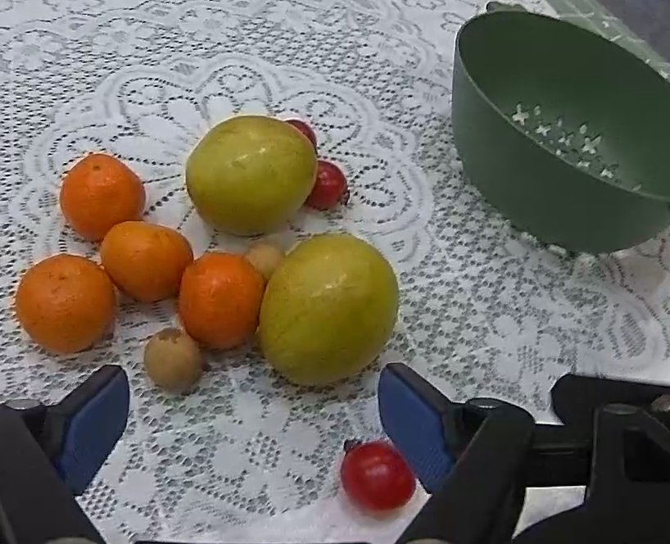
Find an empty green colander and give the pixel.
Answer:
(581, 150)

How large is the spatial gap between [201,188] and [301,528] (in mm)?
170

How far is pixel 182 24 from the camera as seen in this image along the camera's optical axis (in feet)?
1.54

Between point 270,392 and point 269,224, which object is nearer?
point 270,392

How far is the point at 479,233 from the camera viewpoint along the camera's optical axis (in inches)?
14.68

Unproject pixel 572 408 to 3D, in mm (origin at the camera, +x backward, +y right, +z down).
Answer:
(-167, 70, 40)

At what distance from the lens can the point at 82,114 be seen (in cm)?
38.0

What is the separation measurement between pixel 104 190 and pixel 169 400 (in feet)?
0.37

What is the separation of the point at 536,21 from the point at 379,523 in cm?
36.5

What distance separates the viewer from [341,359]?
259 millimetres

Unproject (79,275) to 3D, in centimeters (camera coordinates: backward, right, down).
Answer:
(-25.8, -11.4, 0.3)

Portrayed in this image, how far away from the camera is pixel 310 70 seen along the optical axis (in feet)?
1.49

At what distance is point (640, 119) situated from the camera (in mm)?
424

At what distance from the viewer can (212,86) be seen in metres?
0.42

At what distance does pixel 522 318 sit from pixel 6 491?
1.012 feet

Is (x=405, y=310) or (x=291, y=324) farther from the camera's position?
(x=405, y=310)

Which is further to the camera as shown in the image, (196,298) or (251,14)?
(251,14)

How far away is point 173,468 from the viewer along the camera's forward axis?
0.25 meters
